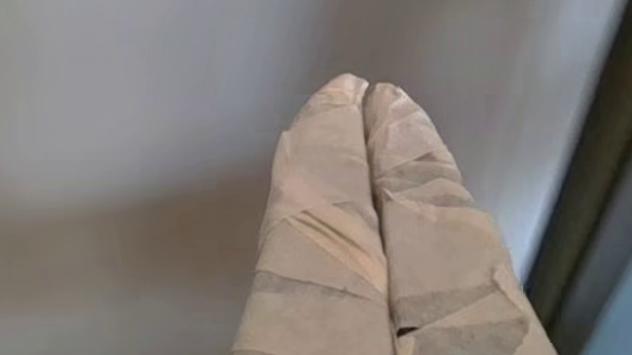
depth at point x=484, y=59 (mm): 585
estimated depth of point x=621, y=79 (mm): 670
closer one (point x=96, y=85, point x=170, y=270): point x=96, y=85
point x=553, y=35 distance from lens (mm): 595
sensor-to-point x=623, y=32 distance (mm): 652
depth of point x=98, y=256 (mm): 578
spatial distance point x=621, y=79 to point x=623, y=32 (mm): 41
